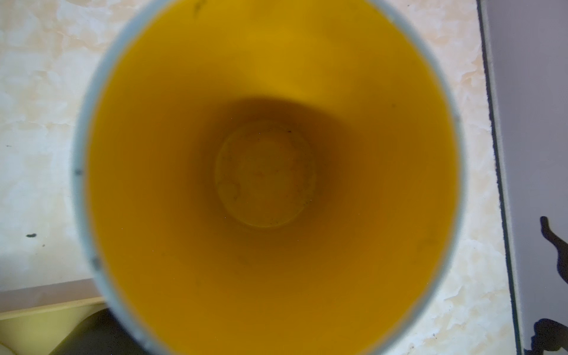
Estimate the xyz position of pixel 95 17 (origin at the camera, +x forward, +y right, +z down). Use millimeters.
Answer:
(182, -165, -129)

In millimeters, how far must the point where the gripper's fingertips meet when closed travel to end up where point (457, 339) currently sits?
256

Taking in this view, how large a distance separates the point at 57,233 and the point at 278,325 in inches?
8.53

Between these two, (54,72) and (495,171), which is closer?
(54,72)

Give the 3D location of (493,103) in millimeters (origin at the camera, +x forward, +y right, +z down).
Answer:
(235, 258, -72)

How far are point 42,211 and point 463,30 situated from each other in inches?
18.15

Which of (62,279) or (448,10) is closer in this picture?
(62,279)

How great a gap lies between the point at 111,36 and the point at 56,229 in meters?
0.167

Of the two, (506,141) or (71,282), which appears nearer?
(71,282)

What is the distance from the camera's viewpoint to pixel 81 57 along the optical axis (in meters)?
0.178

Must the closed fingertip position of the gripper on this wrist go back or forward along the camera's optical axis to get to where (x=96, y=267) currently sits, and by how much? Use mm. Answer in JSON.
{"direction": "back", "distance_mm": 52}

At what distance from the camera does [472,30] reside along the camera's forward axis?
0.761 feet

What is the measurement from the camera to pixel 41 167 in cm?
17.0

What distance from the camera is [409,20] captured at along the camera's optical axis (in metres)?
0.222

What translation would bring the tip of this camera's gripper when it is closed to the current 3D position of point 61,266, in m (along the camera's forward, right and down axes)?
(0.074, -0.181, 0.028)

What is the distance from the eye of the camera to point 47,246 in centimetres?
16.8

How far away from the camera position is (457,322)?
0.212 meters

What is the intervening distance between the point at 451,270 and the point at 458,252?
0.020 metres

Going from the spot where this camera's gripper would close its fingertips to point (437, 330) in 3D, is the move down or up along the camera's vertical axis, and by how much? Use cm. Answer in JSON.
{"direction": "down", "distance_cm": 10.8}

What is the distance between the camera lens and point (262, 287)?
78 mm

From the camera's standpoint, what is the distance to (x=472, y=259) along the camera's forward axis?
21.7 centimetres

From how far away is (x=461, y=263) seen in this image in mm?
216

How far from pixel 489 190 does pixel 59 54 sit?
453 millimetres

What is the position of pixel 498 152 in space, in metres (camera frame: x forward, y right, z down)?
(0.235, 0.265, -0.018)

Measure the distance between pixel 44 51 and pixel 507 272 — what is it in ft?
1.674

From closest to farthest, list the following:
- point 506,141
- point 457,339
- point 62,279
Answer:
1. point 62,279
2. point 457,339
3. point 506,141

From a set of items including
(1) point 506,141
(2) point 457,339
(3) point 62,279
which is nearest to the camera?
(3) point 62,279
